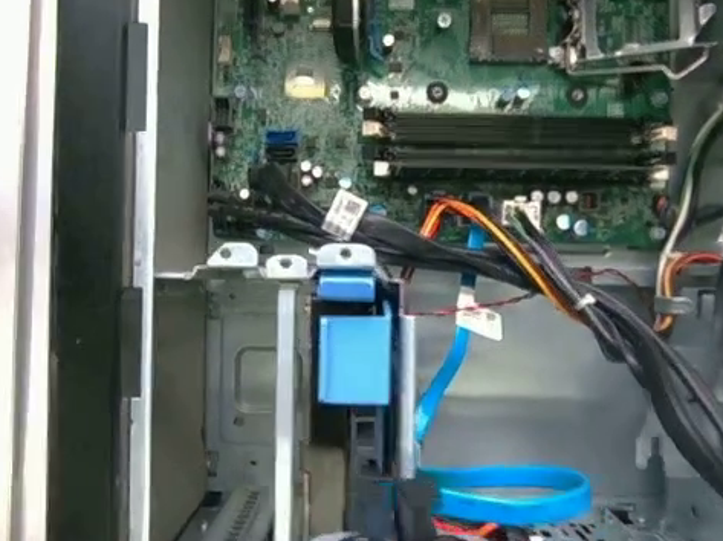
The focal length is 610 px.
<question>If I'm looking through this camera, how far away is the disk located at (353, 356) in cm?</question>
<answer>I'd say 18.2 centimetres.</answer>
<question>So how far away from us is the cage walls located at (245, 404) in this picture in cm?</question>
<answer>Its depth is about 33.5 centimetres.</answer>
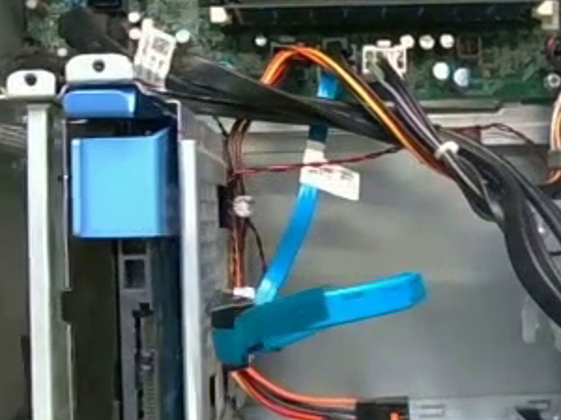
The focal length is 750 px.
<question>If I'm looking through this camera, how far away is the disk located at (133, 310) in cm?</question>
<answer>I'd say 20.3 centimetres.</answer>
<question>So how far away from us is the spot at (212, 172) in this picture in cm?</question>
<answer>Its depth is about 23.9 centimetres.</answer>
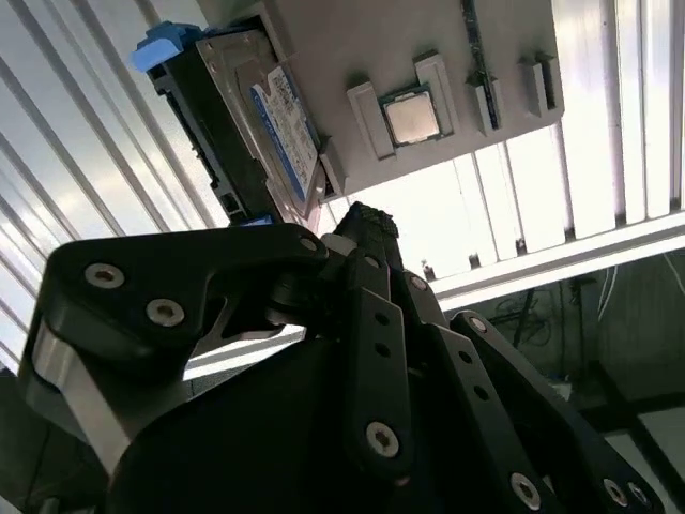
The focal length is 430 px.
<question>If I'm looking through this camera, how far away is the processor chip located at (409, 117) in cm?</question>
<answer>I'd say 29.1 centimetres.</answer>
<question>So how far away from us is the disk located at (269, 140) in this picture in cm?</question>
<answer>Its depth is about 18.8 centimetres.</answer>
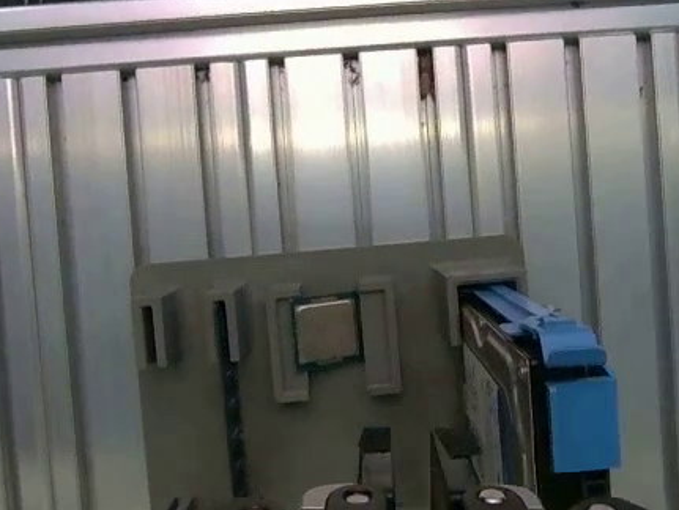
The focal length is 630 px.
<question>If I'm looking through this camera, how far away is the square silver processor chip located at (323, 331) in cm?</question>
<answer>I'd say 32.4 centimetres.</answer>
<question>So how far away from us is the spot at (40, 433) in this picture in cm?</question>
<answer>Its depth is about 35.2 centimetres.</answer>
